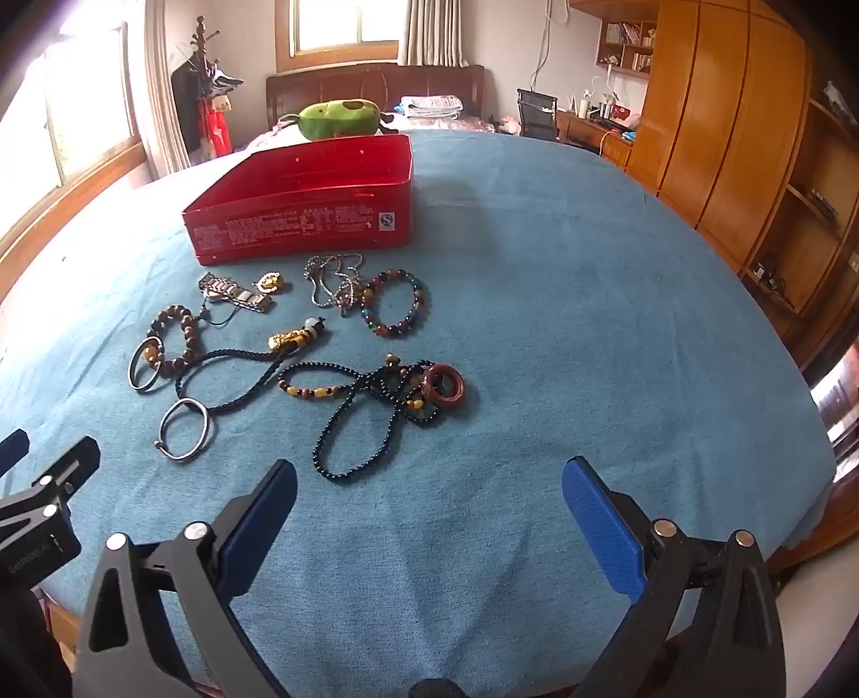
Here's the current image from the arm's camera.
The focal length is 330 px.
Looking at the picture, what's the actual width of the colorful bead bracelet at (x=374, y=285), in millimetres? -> About 50mm across.
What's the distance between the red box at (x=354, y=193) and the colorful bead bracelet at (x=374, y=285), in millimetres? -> My estimate is 90mm.
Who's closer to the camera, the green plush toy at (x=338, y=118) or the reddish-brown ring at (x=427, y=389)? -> The closer one is the reddish-brown ring.
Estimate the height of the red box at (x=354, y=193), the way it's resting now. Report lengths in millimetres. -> It's 68mm tall.
